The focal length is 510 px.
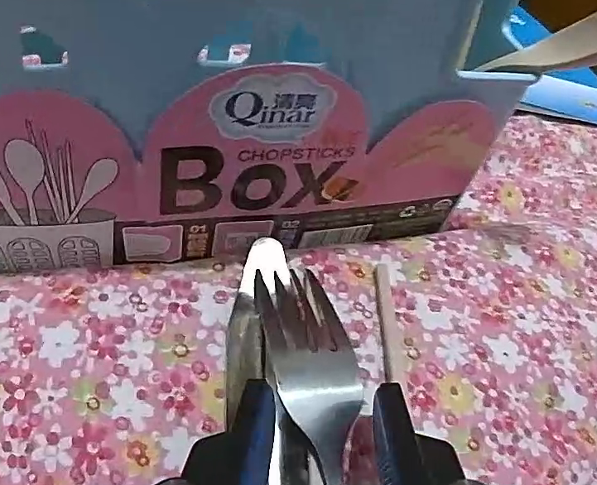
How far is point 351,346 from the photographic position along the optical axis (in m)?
0.138

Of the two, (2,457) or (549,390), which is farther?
(549,390)

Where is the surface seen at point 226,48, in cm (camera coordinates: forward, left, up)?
(10.9, 1.7, 4.4)

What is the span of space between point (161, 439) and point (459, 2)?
0.133 m

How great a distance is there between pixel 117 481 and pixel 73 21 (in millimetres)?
107

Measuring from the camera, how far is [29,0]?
87 millimetres

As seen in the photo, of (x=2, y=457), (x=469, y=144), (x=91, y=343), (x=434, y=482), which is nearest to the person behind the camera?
(x=434, y=482)

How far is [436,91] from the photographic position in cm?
13.5

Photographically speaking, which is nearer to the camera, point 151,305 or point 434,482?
point 434,482

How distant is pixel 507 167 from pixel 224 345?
0.594 ft

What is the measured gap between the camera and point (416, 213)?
0.184 m

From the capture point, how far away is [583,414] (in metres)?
0.146

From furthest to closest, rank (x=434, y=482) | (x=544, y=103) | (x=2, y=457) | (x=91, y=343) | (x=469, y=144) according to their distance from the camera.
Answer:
(x=544, y=103) > (x=469, y=144) > (x=91, y=343) > (x=2, y=457) > (x=434, y=482)

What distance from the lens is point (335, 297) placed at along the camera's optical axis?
0.161 m

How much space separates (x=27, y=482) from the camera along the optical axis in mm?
106

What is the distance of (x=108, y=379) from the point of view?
12.9cm

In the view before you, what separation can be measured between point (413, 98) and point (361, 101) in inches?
0.64

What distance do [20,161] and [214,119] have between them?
5.3cm

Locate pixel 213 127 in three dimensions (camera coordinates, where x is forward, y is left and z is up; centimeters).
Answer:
(12.3, 2.1, 2.9)

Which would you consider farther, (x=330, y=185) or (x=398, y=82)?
(x=330, y=185)

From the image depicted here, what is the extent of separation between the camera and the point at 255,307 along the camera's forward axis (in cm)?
14.7

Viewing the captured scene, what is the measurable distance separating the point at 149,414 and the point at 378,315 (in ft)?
0.252

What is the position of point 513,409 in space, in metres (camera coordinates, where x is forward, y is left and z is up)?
(0.143, -0.067, -0.052)
